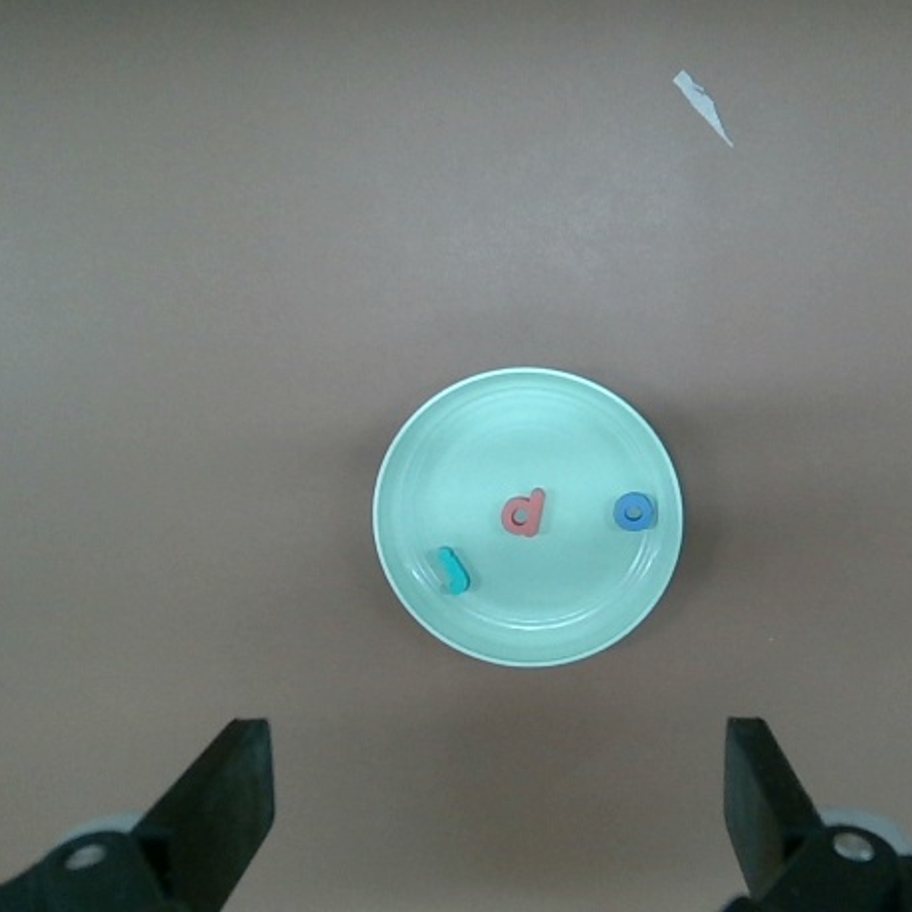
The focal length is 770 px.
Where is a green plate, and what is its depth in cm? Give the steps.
Position in the image: (510, 595)
Opposite edges: (373, 517), (683, 517)
Size in the image = 683 - 373 = 310 px
Actual size ~ 19.8 cm
Depth = focal length * actual size / size in the image = 770 * 19.8 / 310 = 49.2 cm
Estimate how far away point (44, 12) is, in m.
0.479
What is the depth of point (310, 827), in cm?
55.7
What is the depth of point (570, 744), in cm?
53.8
